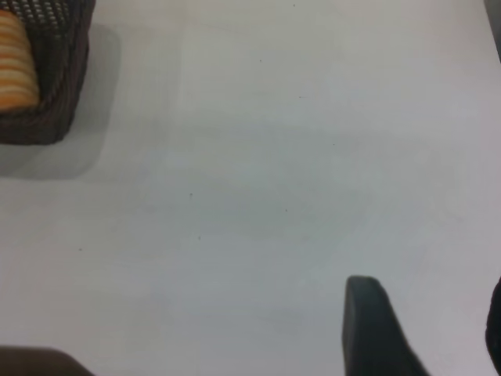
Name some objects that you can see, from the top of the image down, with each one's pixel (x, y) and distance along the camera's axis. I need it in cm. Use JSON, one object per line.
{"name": "dark brown woven basket", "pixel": [57, 30], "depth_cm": 52.9}
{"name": "orange bread roll", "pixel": [19, 88], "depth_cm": 43.0}

